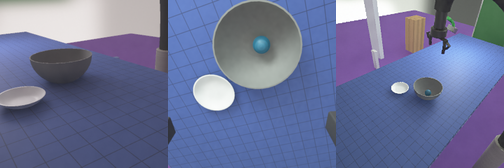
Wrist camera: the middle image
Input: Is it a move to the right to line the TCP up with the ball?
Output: yes
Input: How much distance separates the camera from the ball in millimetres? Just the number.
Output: 343
